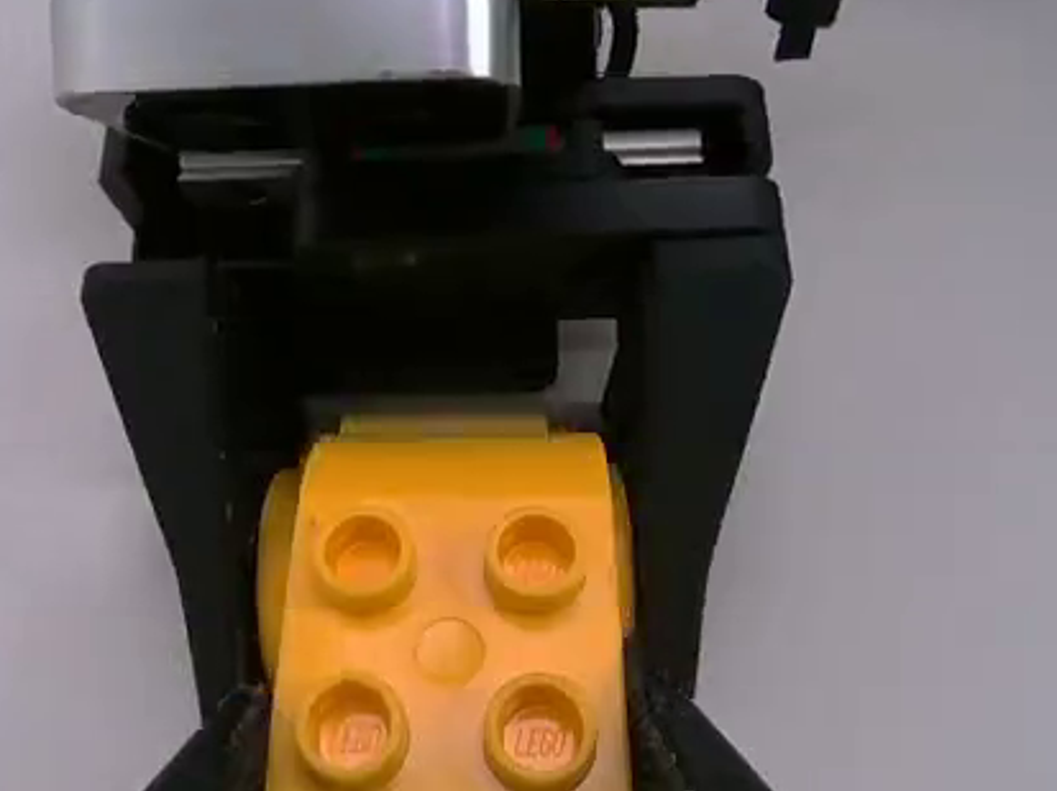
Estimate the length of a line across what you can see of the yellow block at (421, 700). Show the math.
Actual span ≈ 3.1 cm
Edge pixels: (277, 700), (623, 700)
Span in pixels = 623 − 277 = 346 px
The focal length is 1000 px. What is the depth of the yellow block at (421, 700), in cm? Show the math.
Depth = focal length × actual span / span in pixels = 1000 × 3.1 / 346 = 9.0 cm
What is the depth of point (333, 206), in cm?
14.2
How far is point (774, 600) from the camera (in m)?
0.177
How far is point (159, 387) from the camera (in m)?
0.140
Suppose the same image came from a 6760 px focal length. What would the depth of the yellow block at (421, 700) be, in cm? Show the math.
Depth = focal length × actual span / span in pixels = 6760 × 3.1 / 346 = 60.6 cm
